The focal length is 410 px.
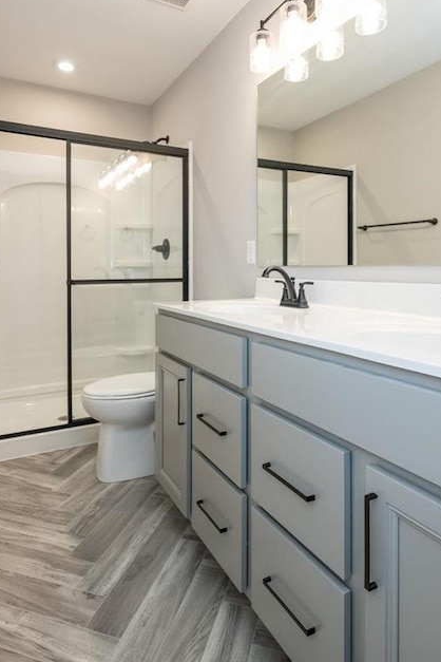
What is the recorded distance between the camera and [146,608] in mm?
1362

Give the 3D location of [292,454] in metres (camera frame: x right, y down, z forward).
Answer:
(0.17, 0.28, 1.01)

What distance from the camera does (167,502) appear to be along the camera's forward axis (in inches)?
77.3

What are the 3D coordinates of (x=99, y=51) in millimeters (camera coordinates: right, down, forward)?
(-761, -1764, 2407)

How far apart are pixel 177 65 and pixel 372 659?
3014 millimetres

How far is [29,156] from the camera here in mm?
2998

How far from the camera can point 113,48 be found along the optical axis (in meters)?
2.37

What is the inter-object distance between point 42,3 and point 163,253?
151cm

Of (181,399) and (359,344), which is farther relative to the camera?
(181,399)

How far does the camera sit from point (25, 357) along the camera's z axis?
3.15 metres

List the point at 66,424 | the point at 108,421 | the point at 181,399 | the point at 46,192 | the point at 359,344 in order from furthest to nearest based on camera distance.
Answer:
the point at 46,192 > the point at 66,424 > the point at 108,421 > the point at 181,399 > the point at 359,344

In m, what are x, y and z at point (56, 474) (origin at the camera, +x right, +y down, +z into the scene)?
(-0.86, 0.73, 2.21)

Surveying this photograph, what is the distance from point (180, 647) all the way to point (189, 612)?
0.38 feet

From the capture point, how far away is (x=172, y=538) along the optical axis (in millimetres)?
1693

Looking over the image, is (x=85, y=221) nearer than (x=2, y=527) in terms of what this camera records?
No

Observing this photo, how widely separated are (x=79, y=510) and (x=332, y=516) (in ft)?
4.48

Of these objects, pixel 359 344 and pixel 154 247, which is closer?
pixel 359 344

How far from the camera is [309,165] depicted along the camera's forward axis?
1708 millimetres

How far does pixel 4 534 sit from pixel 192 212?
200 centimetres

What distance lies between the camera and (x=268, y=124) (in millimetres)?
1869

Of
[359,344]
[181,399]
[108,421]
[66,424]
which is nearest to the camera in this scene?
[359,344]

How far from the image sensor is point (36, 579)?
58.4 inches

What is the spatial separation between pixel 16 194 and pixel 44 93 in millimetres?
790
